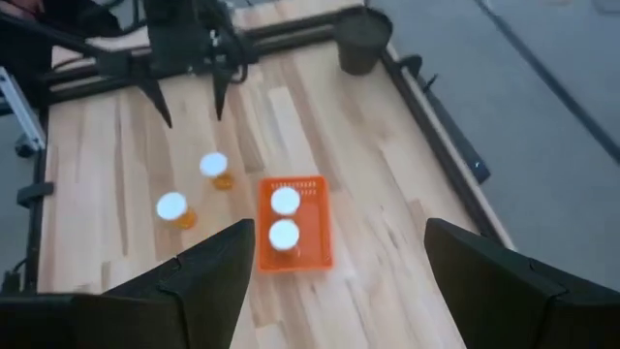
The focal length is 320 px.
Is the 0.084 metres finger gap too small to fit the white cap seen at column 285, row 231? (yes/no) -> No.
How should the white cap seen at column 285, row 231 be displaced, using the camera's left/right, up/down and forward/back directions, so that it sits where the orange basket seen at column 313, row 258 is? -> 0.042 metres right, 0.053 metres down and 0.047 metres forward.
